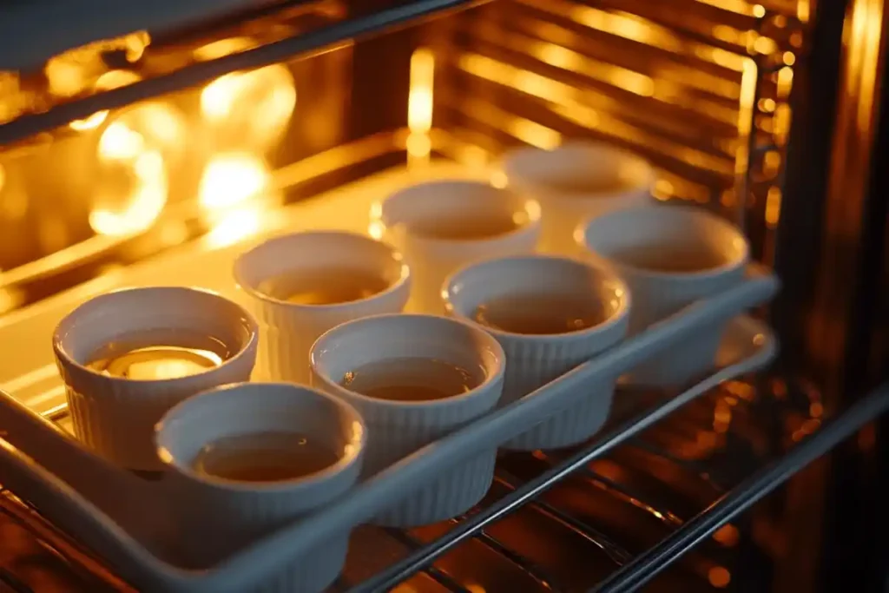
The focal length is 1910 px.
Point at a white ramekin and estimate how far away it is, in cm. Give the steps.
Location: (417, 414)
Edge pixels: (381, 317), (459, 512)
Size in pixels = √((459 − 381)² + (512 − 317)²) = 210 px
True size ≈ 8.5 cm
Depth = focal length × true size ÷ size in pixels = 1910 × 8.5 ÷ 210 = 77.3 cm
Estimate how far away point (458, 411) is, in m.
0.747
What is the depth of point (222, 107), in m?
1.016
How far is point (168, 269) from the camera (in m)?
0.895
